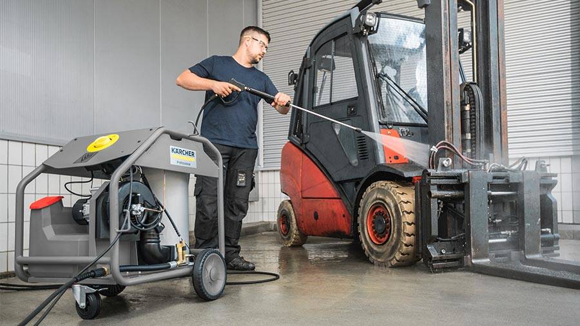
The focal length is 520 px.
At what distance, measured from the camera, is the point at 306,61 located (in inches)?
198

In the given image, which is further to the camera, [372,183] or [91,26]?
[91,26]

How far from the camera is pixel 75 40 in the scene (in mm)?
4512

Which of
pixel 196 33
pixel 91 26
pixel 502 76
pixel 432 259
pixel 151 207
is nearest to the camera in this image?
pixel 151 207

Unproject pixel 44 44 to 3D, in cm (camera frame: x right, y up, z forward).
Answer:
(-198, 96, 420)

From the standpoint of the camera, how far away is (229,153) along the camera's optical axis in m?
3.83

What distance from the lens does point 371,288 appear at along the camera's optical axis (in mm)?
2992

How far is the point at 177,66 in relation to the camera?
19.8 ft

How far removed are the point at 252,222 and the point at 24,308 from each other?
18.0ft

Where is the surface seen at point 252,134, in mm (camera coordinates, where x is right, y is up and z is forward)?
(-291, 216, 4008)

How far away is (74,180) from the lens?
14.4ft

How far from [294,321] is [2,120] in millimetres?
2811

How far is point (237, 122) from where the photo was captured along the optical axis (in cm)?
387

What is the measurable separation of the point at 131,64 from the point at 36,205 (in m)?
3.04

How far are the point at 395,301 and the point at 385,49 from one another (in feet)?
7.59

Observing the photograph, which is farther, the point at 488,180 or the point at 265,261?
the point at 265,261

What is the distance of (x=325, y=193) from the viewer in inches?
183

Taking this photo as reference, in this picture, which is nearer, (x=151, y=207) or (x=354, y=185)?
(x=151, y=207)

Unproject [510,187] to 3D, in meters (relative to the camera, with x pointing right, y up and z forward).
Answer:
(1.54, -0.17, 3.62)

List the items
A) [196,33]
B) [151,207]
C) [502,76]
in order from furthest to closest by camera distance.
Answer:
[196,33], [502,76], [151,207]

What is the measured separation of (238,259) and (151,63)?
9.05ft

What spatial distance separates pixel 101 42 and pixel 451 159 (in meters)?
3.31

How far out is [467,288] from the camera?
9.61 ft
